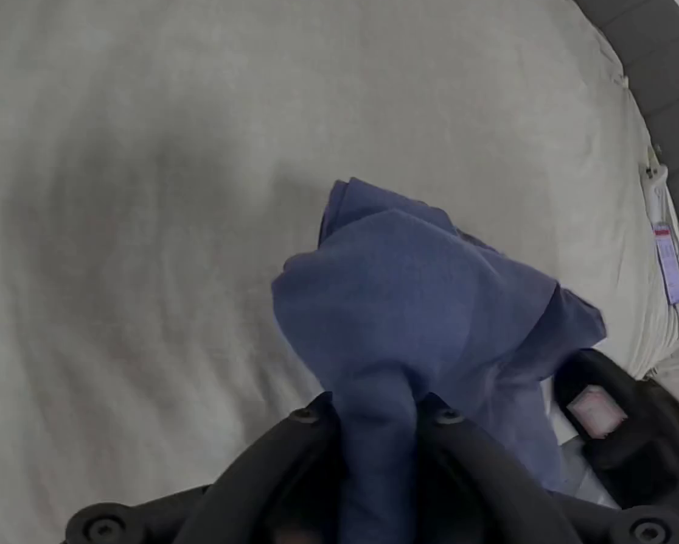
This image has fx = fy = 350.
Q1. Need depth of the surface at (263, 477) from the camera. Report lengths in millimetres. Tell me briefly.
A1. In camera coordinates, the surface at (263, 477) has a depth of 67 mm.

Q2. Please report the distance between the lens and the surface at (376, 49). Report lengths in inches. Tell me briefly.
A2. The surface at (376, 49) lies at roughly 8.7 in from the camera.

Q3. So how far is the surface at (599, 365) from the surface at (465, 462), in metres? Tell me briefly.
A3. The distance from the surface at (599, 365) to the surface at (465, 462) is 0.131 m.

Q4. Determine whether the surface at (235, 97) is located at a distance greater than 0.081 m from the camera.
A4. yes

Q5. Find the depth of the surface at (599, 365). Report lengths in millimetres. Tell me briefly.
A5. The range from the camera to the surface at (599, 365) is 144 mm.

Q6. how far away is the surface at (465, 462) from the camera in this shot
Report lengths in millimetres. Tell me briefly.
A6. The depth of the surface at (465, 462) is 69 mm.

